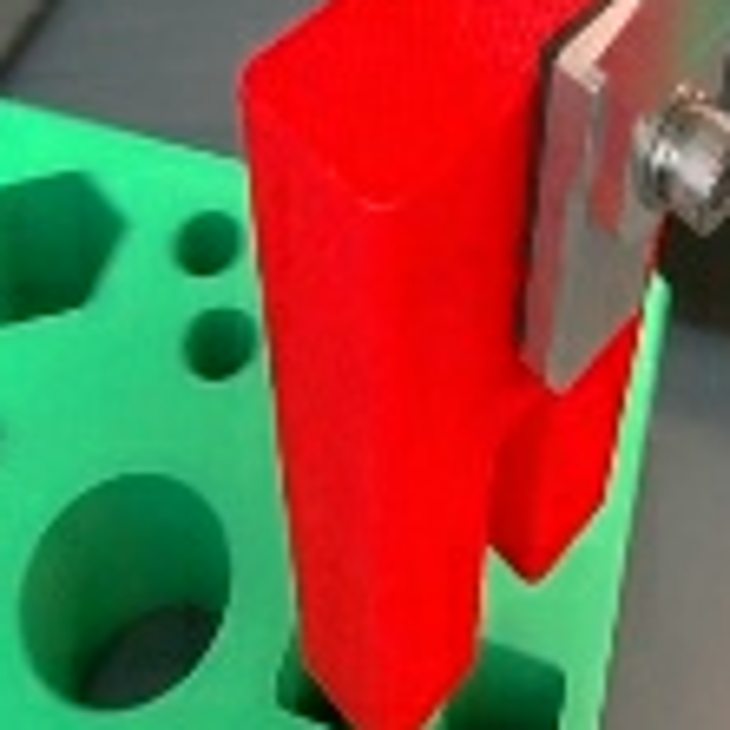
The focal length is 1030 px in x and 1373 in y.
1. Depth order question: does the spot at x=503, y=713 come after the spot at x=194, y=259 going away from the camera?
nope
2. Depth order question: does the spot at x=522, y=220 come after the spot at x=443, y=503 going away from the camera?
nope
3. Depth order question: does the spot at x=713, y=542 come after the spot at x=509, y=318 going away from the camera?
yep
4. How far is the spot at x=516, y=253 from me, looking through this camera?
approximately 12.8 cm
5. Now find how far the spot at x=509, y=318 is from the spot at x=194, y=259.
approximately 20.9 cm
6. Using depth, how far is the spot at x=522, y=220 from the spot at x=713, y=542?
approximately 21.5 cm
